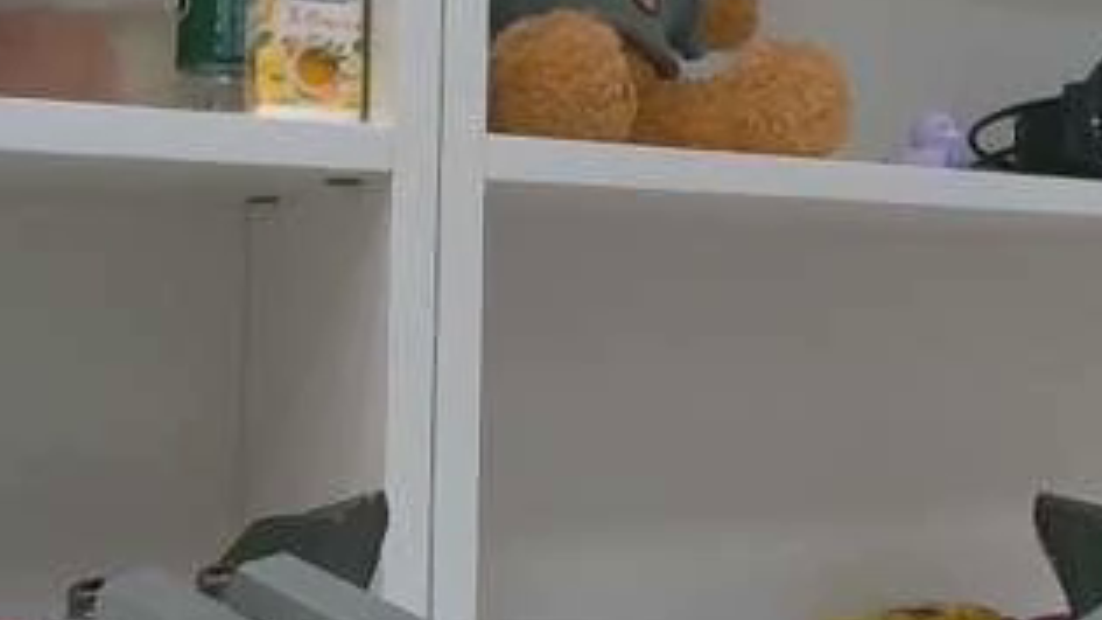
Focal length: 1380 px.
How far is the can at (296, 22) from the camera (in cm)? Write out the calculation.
Actual size ≈ 4.6 cm
Edge pixels: (246, 22), (365, 22)
Size in pixels = 365 - 246 = 119 px
Depth = focal length · actual size / size in pixels = 1380 · 4.6 / 119 = 53.3 cm
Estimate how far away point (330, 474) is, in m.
0.58
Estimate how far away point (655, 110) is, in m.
0.69
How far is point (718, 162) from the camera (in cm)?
59.3
